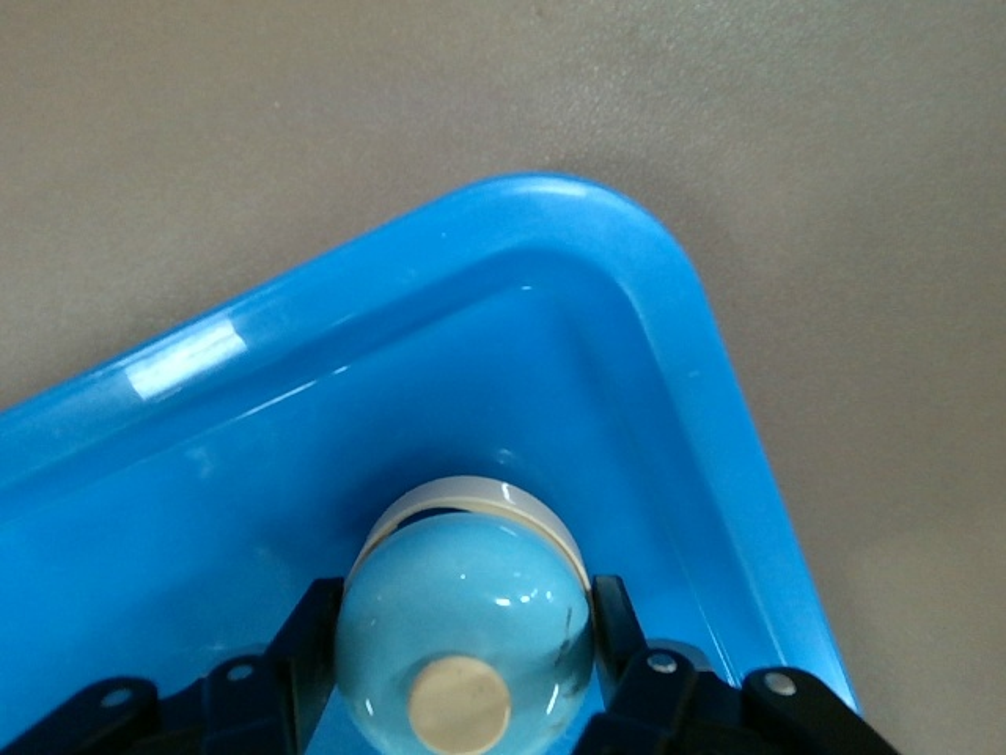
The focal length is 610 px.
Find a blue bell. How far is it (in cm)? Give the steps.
Pixel: (462, 628)
Opposite edges: (340, 615), (593, 615)
Size in the image = 593 − 340 = 253 px
Physical size ≈ 5.4 cm
Depth = focal length × physical size ÷ size in the image = 610 × 5.4 ÷ 253 = 13.0 cm
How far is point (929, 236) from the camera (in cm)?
15.0
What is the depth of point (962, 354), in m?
0.158
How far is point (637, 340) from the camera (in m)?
0.129
